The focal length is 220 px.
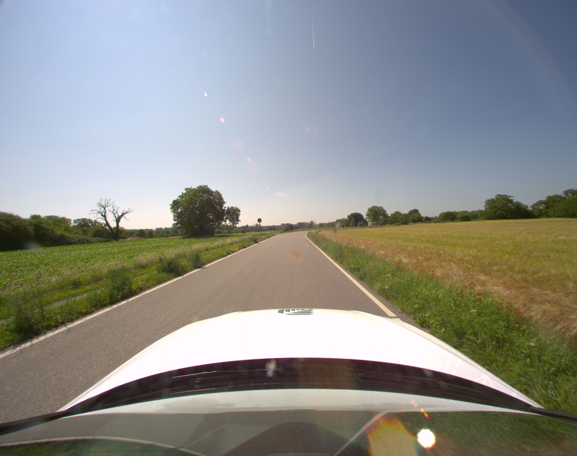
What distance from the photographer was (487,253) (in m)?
8.74

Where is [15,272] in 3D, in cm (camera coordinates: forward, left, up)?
(1497, 1921, -311)

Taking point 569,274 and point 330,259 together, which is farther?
point 330,259

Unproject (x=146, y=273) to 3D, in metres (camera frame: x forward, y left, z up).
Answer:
(6.63, 4.49, -1.40)

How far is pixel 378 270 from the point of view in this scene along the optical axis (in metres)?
6.03

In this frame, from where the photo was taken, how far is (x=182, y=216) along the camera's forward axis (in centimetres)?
5737

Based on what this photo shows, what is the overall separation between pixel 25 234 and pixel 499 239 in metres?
68.8

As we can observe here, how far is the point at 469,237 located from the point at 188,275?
20.1 m

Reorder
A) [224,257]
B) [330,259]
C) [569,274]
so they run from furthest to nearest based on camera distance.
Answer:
1. [224,257]
2. [330,259]
3. [569,274]

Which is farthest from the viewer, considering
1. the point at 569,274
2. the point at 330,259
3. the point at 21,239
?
the point at 21,239

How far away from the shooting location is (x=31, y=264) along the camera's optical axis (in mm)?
18130

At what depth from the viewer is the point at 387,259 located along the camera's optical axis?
7199 mm

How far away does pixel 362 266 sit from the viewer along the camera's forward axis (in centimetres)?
692

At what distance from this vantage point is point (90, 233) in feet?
215

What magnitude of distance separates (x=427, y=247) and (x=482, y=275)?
7007 millimetres

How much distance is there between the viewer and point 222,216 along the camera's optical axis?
6126cm

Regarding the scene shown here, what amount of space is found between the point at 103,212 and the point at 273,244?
6046cm

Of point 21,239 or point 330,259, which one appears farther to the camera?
point 21,239

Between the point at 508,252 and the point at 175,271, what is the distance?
547 inches

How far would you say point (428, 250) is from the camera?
396 inches

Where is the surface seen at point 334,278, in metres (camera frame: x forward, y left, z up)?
(6.32, -1.23, -1.50)

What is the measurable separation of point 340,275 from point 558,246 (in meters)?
10.9
